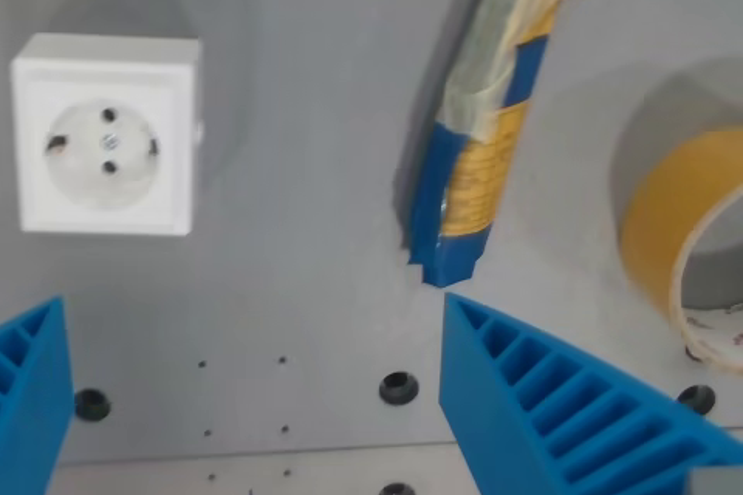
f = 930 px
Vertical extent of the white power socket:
5 centimetres
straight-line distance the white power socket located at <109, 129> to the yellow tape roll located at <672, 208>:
22 centimetres
